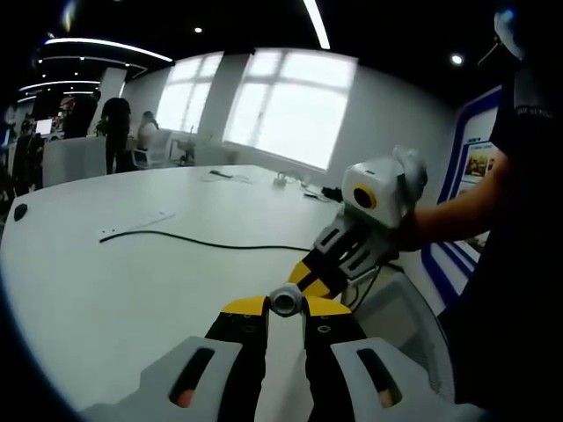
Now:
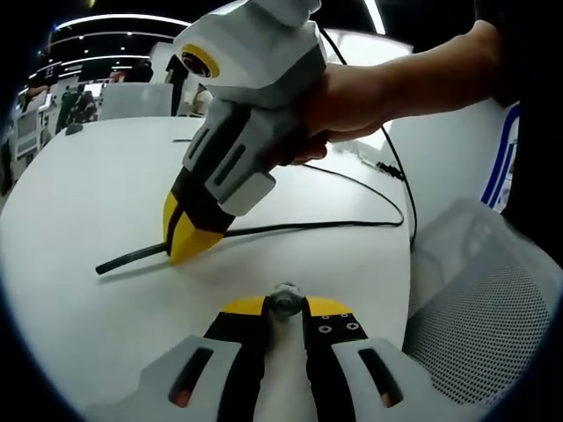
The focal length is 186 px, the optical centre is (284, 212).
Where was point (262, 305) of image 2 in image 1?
on the gripper
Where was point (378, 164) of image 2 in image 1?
[324, 191]
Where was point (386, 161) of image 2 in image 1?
[332, 184]
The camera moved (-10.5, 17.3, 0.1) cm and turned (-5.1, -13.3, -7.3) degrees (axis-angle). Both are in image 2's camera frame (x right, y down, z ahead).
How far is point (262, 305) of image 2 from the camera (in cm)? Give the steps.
Same point in image 1: it moves with the camera, so can't triangulate
Estimated depth ≈ 9.6 cm
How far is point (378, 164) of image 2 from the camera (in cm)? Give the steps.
Same point in image 1: (324, 191)
Lens distortion: too large to triangulate
Estimated depth ≈ 155.5 cm
